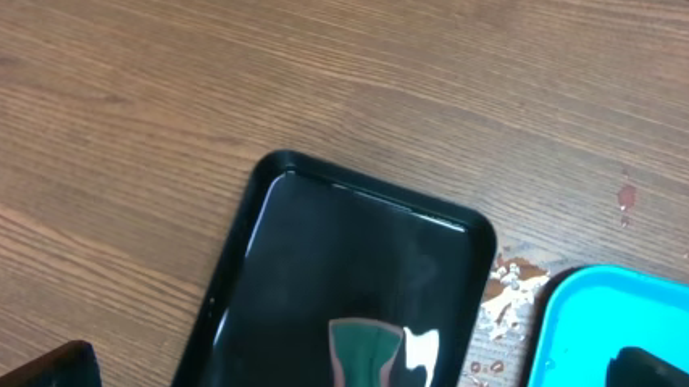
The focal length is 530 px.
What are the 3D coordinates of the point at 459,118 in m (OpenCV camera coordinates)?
(0.097, -0.063, 0.440)

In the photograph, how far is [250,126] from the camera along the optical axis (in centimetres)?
44.4

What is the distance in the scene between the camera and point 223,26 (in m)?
0.465

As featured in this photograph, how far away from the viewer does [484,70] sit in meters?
0.448

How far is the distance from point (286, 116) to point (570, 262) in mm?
259

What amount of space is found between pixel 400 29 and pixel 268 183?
0.178 m

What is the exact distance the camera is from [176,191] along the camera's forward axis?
1.423 feet

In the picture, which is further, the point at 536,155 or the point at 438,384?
the point at 536,155

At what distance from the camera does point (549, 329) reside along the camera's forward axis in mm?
394

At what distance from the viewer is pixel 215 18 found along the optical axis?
0.466 metres

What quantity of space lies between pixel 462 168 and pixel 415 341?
143 mm

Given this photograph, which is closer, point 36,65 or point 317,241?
point 317,241

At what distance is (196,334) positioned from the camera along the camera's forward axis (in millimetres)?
393

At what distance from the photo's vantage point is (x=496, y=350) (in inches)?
15.75

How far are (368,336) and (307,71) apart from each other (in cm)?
22.6

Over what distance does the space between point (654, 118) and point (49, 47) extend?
1.737 ft

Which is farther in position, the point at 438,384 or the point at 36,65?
the point at 36,65

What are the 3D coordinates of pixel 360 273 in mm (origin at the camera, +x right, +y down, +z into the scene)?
(13, 62, 412)

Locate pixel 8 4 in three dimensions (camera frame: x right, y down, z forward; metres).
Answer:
(-0.306, -0.173, 0.477)

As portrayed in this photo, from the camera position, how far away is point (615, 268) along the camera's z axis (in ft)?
1.291
